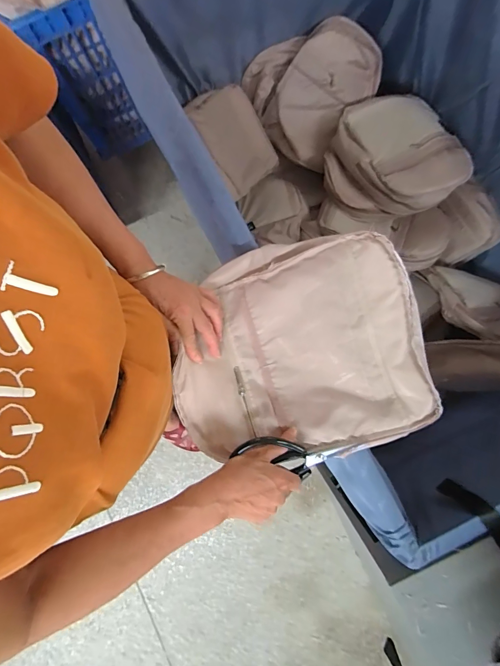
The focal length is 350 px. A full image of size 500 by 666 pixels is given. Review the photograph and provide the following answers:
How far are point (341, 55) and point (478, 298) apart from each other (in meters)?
0.795

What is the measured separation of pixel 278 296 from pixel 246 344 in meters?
0.085

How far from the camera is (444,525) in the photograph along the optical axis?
517 mm

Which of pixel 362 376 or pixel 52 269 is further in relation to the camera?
pixel 362 376

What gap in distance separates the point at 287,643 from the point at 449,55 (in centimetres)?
184.8

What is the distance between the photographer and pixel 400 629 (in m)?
1.068

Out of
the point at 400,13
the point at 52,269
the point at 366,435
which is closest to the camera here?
the point at 52,269

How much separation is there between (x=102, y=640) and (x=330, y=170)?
1709 millimetres

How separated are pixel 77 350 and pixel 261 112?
1.120 m

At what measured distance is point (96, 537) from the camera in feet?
1.198

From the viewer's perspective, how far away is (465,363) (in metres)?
0.922

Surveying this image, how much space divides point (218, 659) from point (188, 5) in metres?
1.827

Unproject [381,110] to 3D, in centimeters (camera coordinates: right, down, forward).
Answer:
(39.1, -66.2, 103.4)

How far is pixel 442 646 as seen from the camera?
1.581 ft

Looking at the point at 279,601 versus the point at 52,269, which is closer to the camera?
the point at 52,269

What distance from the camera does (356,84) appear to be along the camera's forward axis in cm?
104.3

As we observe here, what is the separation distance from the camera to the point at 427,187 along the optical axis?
3.047 feet

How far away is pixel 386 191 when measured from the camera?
3.172 feet

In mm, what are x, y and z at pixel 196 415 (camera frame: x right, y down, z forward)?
(-76, 117, 486)

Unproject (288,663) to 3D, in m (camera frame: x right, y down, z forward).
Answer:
(0.127, 1.079, 1.112)

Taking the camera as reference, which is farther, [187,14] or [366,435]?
[187,14]

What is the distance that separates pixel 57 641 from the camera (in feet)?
3.892

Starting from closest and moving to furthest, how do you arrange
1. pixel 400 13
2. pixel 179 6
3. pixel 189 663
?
pixel 179 6
pixel 400 13
pixel 189 663
